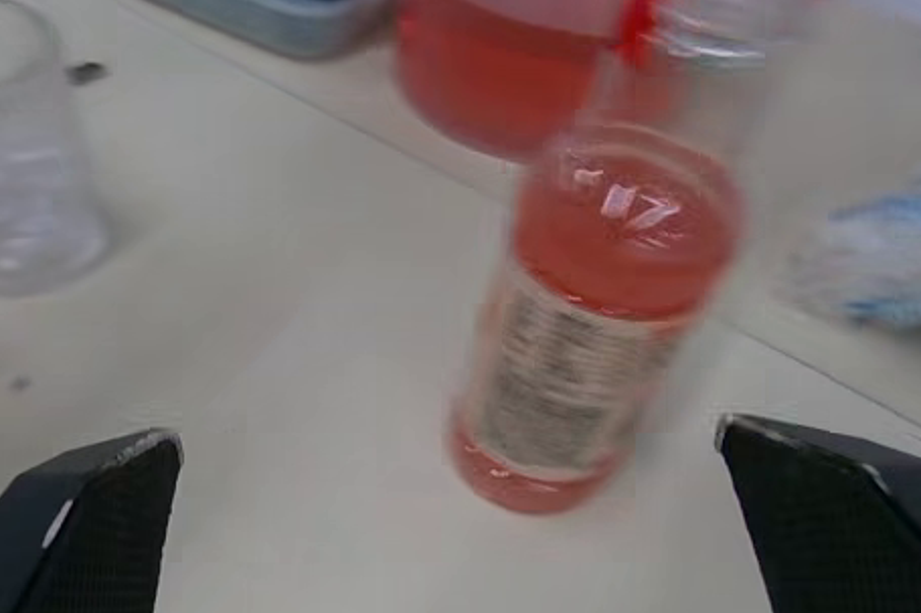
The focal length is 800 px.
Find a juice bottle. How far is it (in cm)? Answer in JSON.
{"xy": [626, 229], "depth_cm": 19.4}
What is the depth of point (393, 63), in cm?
46.0
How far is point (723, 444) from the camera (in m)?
0.105
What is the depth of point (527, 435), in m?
0.252
